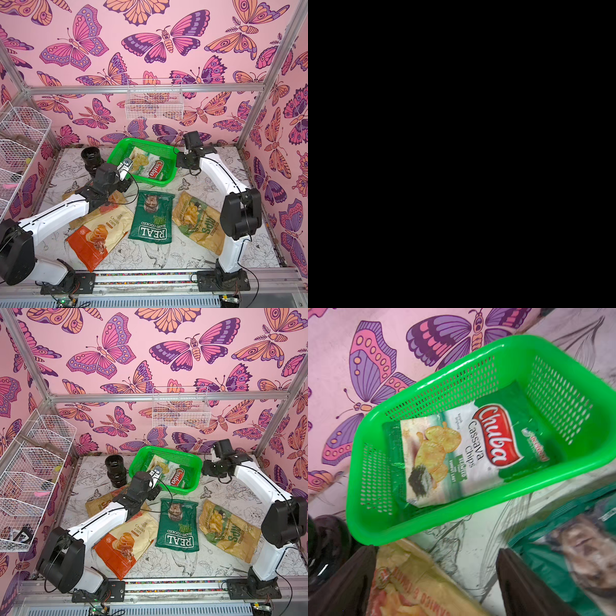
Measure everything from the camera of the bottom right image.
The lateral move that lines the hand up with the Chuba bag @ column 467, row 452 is 5.3 centimeters right.
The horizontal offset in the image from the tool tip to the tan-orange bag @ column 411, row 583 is 3.7 centimeters left.
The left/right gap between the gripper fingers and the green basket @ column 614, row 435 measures 17.4 centimeters right.
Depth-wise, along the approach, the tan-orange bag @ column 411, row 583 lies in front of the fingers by 8.5 centimeters.
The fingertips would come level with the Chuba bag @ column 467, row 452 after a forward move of 21.4 centimeters.
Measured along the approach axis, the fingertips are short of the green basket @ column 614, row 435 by 9.8 centimeters.
